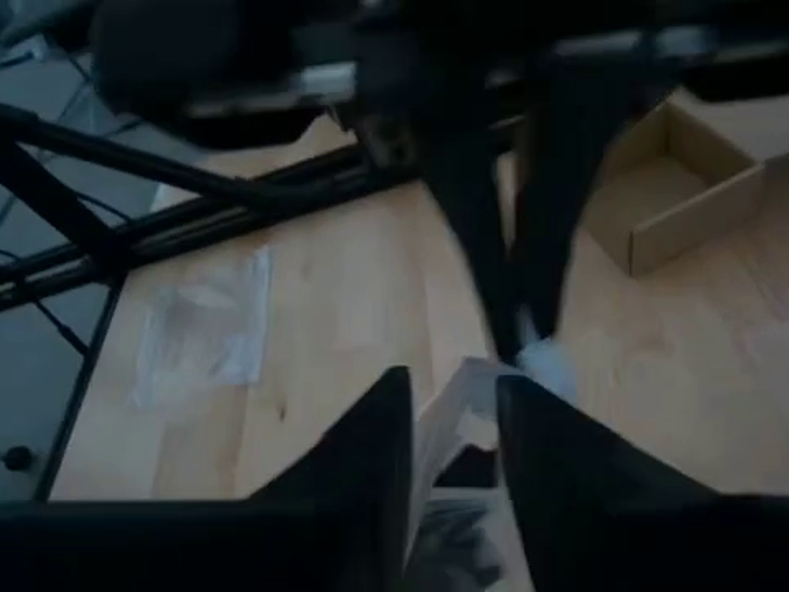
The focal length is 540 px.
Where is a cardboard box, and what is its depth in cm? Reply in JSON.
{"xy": [679, 181], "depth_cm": 44.0}
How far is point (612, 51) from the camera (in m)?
0.124
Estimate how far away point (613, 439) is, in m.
0.071
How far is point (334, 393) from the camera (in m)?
0.442
